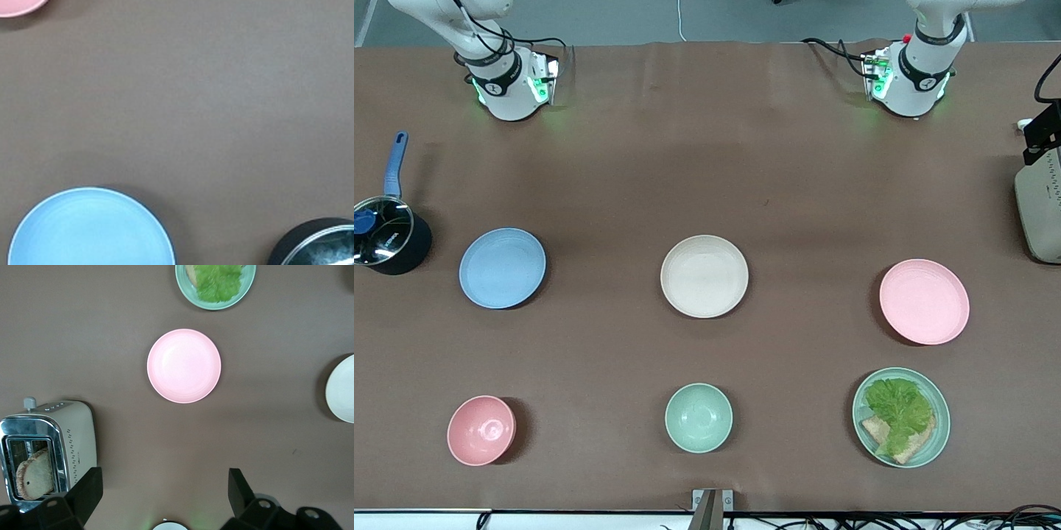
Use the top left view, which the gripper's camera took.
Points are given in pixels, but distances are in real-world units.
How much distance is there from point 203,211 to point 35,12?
0.974ft

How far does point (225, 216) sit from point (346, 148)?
0.161 metres

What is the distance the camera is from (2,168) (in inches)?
23.87

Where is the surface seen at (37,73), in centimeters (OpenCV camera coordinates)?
(-15.9, -6.6, 60.5)

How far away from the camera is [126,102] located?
605 mm

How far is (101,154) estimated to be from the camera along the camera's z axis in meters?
0.606

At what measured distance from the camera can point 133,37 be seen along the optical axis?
0.604 meters

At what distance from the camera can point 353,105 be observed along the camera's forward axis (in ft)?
1.946

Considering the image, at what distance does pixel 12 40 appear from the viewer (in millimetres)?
605

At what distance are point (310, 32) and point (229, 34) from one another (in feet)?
0.299

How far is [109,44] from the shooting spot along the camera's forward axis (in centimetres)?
60.4

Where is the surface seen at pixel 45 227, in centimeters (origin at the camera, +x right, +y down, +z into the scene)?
(-14.6, 10.6, 56.8)

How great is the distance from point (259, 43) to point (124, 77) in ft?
0.521

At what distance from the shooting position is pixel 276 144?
0.599m

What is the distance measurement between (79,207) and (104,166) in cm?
6.2

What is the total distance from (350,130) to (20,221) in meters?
0.402

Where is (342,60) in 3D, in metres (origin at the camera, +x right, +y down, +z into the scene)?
(0.189, -0.081, 0.594)

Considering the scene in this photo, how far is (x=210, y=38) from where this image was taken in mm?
602
